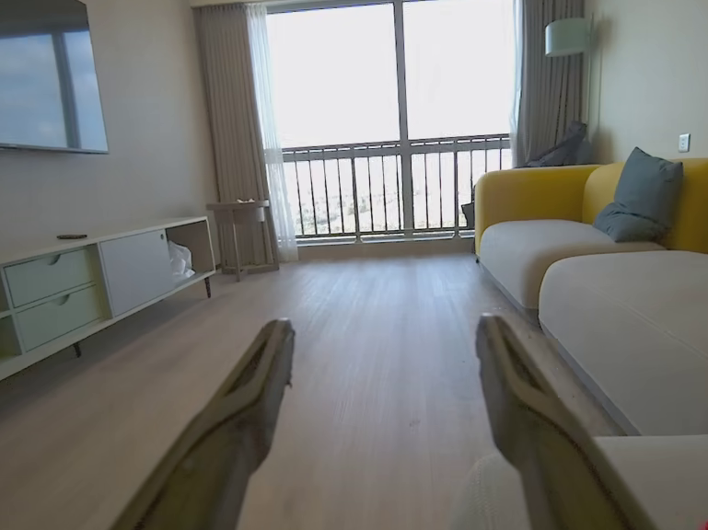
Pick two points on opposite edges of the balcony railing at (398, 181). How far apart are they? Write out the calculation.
True size ≈ 71.9 cm
Endpoints: (396, 142), (402, 235)
Apparent size = sqrt((402 - 396)^2 + (235 - 142)^2) = 93 px
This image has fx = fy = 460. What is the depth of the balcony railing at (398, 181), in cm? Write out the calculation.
Distance from the camera = focal length * true size / apparent size = 460 * 71.9 / 93 = 355.6 cm
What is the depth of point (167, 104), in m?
2.823
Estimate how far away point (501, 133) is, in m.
3.358
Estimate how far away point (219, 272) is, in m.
3.278
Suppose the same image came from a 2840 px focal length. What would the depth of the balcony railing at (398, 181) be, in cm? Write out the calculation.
Distance from the camera = focal length * true size / apparent size = 2840 * 71.9 / 93 = 2195.7 cm
